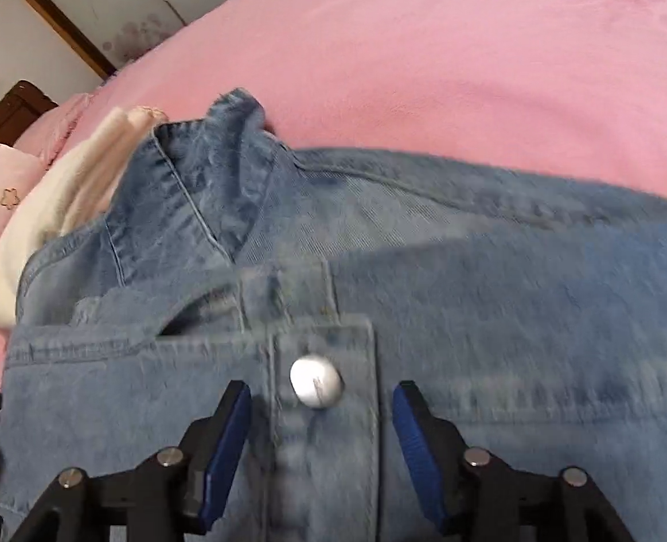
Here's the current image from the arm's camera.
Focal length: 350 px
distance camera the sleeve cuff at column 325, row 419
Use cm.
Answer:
11
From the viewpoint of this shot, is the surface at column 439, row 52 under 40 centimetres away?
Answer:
Yes.
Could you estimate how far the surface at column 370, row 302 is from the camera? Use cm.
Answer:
13
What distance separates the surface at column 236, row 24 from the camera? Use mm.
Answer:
570
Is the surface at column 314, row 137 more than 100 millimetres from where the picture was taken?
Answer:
Yes.
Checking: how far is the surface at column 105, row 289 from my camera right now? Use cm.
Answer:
22
